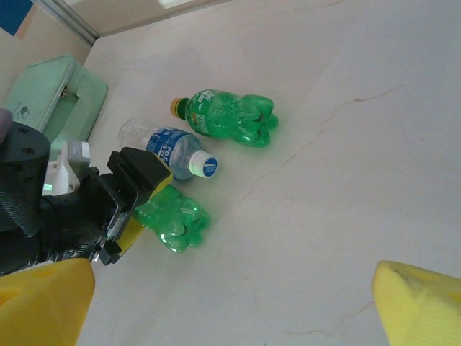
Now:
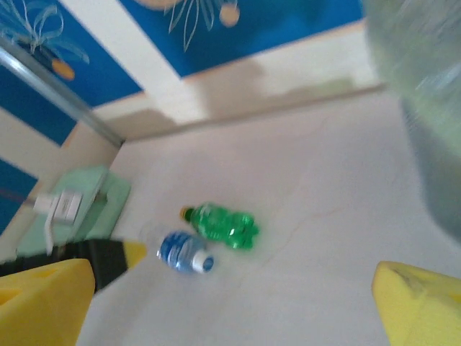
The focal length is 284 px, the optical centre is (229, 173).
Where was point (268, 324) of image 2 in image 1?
[291, 236]
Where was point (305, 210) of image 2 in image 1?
[342, 94]
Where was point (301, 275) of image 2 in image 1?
[337, 176]
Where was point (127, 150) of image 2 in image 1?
[102, 44]
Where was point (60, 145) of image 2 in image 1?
[12, 34]
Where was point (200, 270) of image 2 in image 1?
[200, 174]
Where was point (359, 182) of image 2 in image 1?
[425, 51]
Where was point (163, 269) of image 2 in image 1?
hidden
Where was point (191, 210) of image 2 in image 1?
[186, 100]
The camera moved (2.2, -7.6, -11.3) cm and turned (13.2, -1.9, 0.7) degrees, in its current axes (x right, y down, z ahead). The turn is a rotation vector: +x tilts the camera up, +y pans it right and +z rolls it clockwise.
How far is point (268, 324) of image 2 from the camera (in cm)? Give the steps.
Same point in image 1: (291, 236)
Lens distortion: small
Without the rotation = (291, 236) rotated by (-13.2, 1.9, -0.7) degrees = (308, 310)
Disparity in x = 308 - 268 = 40 px
Pixels from centre = 308 - 229 = 79 px
Depth = (focal length * move right - pixels from centre * move ahead) / disparity = (284 * 2.2 - 79 * (-11.3)) / 40 = (624.8 - (-892.7)) / 40 = 1517.5 / 40 = 37.9 cm
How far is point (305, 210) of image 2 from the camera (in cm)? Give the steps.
Same point in image 1: (342, 94)
Lens distortion: small
Without the rotation = (342, 94) rotated by (-13.2, 1.9, -0.7) degrees = (348, 159)
Disparity in y = 159 - 210 = -51 px
Pixels from centre = 159 - 173 = -14 px
Depth = (focal length * move down - pixels from centre * move ahead) / disparity = (284 * (-7.6) - (-14) * (-11.3)) / (-51) = (-2158.4 - 158.2) / (-51) = -2316.6 / (-51) = 45.4 cm
